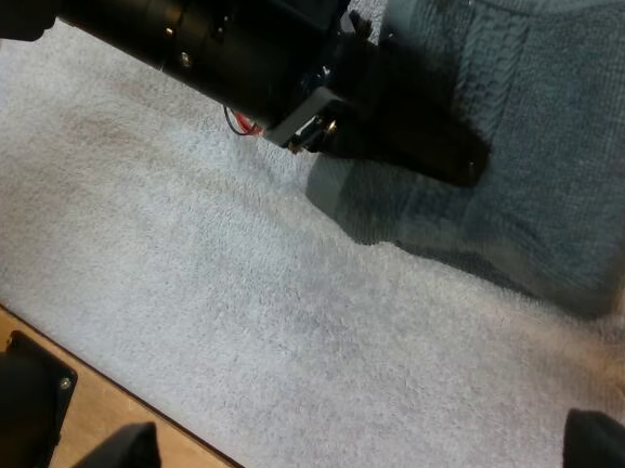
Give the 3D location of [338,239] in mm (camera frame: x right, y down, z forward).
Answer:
(17, 4, 418)

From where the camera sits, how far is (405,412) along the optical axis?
0.388m

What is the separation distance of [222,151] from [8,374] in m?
0.234

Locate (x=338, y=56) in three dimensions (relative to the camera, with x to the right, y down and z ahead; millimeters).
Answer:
(10, -67, 253)

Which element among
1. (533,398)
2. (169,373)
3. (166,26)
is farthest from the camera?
(169,373)

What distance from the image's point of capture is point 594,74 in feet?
1.027

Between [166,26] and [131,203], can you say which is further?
[131,203]

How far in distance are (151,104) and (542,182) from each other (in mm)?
308

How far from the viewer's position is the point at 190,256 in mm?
480

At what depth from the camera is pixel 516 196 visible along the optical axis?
32.6cm

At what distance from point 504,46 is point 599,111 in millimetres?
58

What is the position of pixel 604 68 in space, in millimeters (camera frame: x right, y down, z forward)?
(137, -77, 310)

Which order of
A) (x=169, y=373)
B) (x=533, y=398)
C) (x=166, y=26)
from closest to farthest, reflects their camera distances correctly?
1. (x=166, y=26)
2. (x=533, y=398)
3. (x=169, y=373)

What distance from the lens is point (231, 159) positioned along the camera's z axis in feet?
1.526

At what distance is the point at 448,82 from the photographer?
34.2 cm

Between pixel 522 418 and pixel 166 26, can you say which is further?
pixel 522 418

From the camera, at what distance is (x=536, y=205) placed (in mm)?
322

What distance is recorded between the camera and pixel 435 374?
380mm

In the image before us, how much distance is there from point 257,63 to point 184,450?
0.302 meters

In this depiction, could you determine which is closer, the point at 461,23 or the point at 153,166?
the point at 461,23

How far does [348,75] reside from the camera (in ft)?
0.840

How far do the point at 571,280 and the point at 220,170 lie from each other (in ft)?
0.828

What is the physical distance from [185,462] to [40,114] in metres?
0.316
